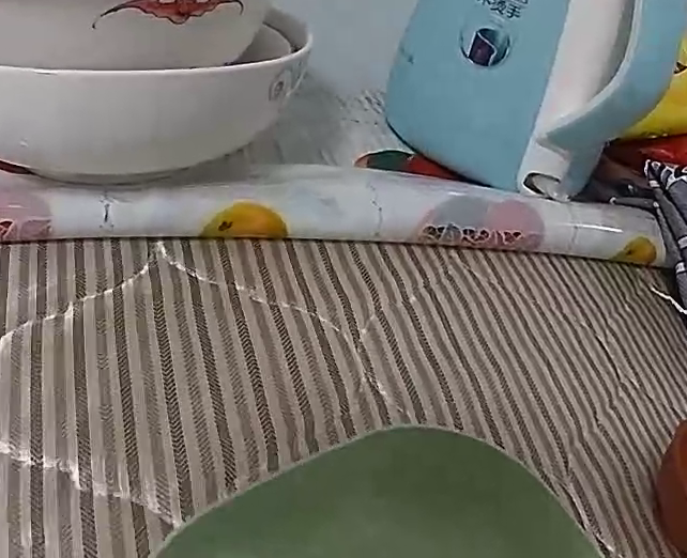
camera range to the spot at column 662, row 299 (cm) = 39.2
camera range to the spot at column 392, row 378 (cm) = 26.3
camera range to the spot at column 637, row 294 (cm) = 38.7
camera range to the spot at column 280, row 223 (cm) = 29.5
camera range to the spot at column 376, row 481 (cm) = 18.5
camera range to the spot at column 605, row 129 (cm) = 32.8
